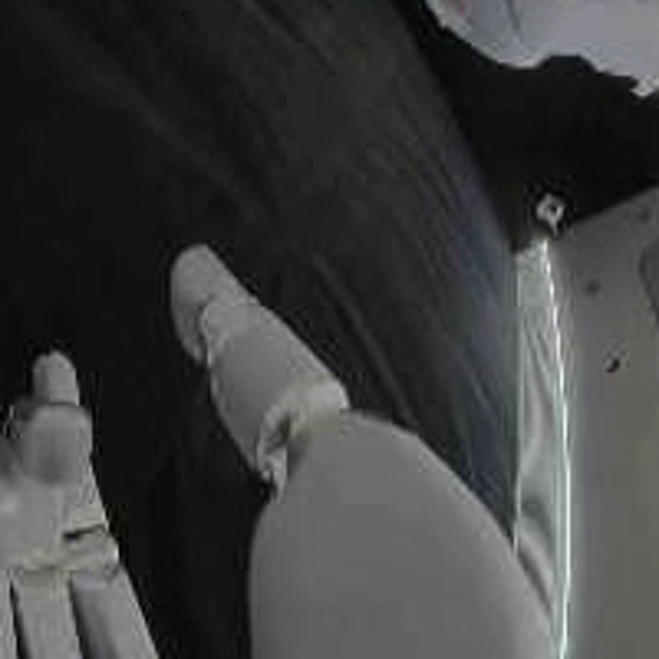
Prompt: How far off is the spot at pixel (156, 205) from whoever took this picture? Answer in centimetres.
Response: Around 63 centimetres.

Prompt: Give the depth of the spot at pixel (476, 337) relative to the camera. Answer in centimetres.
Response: Around 174 centimetres.

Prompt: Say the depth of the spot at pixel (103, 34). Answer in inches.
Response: Around 26 inches.

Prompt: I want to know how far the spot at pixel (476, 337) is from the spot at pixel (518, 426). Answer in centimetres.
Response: Around 52 centimetres.

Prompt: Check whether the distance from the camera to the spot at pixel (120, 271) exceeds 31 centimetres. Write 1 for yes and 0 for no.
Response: 1

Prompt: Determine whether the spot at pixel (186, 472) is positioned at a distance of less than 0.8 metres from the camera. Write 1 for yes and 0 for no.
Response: 1

